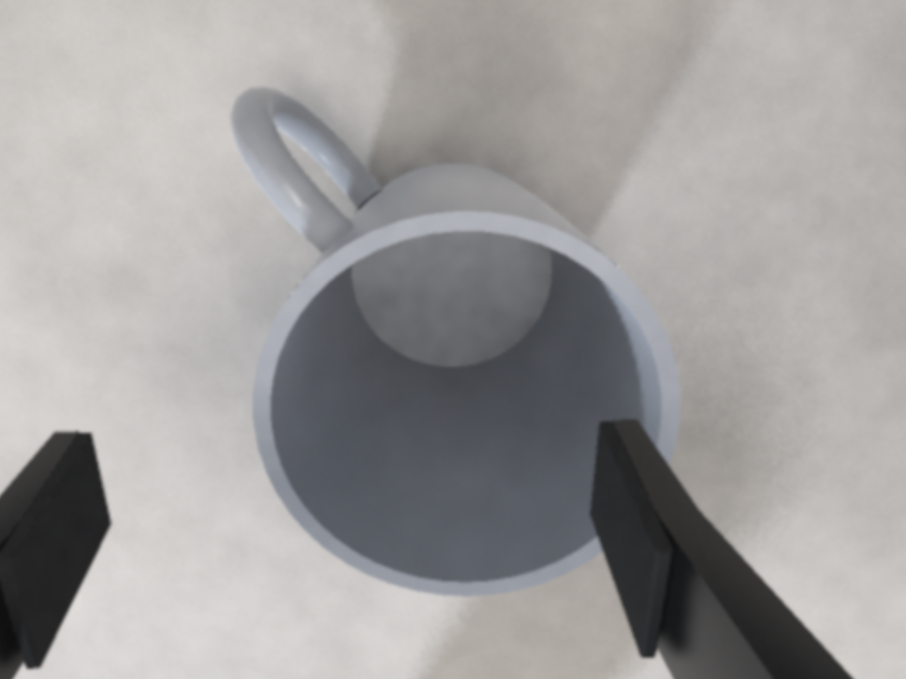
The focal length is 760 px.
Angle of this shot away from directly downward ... 21°
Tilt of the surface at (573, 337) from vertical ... 4°
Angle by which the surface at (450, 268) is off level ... 0°
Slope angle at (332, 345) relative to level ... 86°
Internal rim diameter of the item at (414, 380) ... 83 mm
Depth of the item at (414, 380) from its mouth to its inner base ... 108 mm
